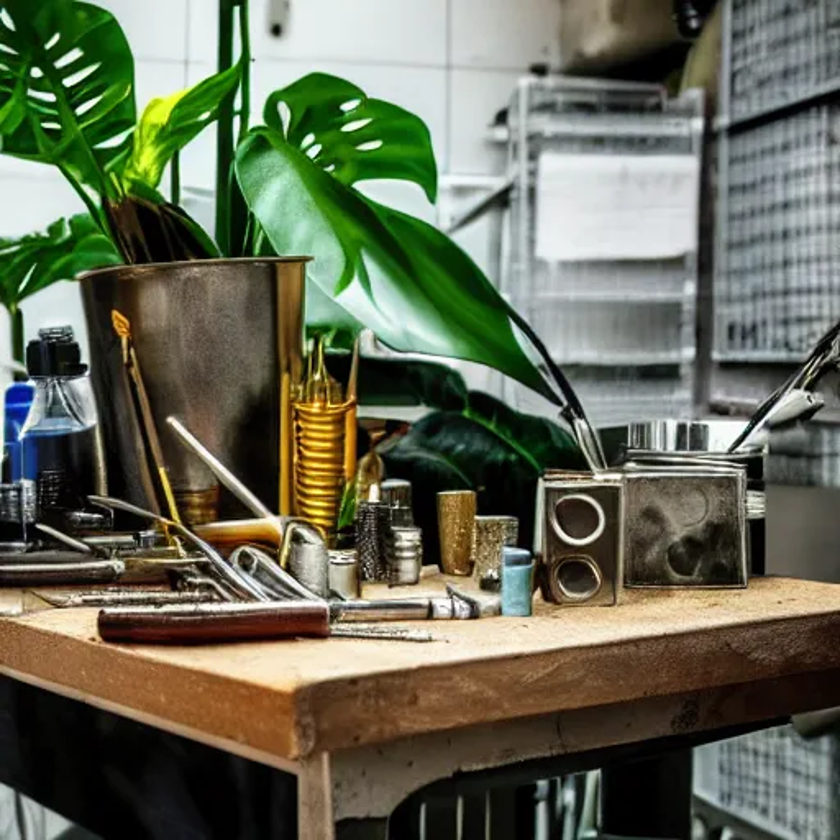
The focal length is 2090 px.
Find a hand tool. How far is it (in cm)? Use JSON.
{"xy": [233, 624], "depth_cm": 99.8}
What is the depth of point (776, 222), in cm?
140.7
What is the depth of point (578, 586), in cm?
112.0
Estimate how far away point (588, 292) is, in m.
1.50
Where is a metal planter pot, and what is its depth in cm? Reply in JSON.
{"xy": [202, 373], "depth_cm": 128.9}
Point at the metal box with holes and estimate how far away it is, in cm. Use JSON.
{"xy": [643, 530], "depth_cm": 117.6}
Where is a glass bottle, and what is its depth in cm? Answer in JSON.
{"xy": [59, 425], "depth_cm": 133.8}
